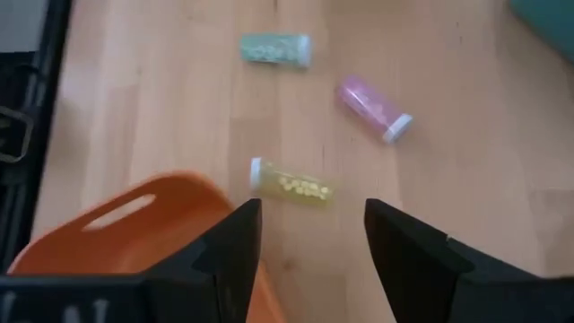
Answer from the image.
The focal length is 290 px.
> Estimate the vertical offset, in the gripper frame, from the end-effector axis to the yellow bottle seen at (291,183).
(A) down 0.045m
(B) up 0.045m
A
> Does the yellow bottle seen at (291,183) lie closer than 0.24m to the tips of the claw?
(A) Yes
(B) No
A
